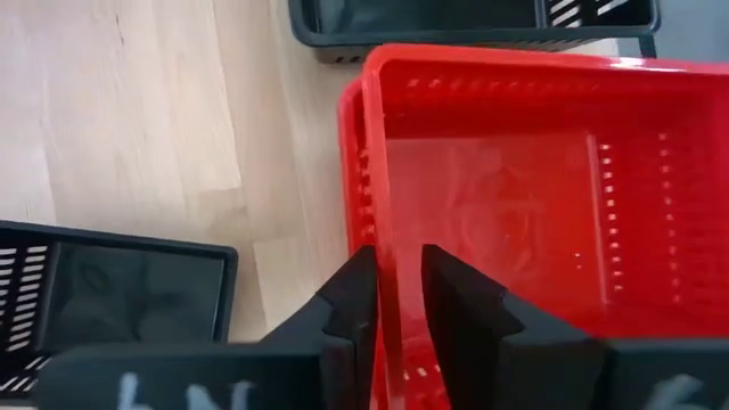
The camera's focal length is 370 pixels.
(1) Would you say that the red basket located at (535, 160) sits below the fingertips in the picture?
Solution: no
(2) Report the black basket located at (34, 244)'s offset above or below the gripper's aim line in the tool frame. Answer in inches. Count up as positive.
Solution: -2.5
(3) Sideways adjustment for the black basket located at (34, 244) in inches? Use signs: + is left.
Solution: +9.8
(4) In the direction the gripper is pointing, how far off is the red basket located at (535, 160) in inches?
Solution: 4.5
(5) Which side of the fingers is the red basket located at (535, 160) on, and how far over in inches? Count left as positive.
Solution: -3.5
